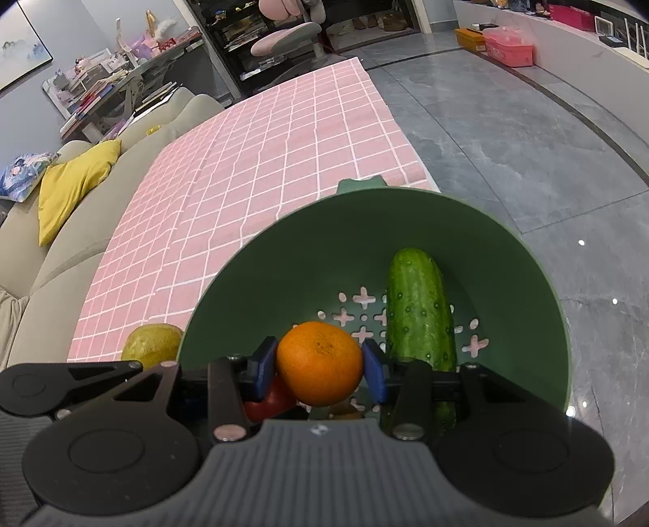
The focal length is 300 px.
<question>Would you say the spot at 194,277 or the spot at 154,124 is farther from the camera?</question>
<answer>spot at 154,124</answer>
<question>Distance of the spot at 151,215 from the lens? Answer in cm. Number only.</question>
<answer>49.1</answer>
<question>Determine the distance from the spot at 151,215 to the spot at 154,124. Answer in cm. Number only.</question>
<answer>87.1</answer>
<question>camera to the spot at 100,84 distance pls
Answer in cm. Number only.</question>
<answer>101.6</answer>
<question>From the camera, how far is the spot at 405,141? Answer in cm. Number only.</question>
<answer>32.5</answer>
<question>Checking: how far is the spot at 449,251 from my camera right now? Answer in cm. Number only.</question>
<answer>16.4</answer>
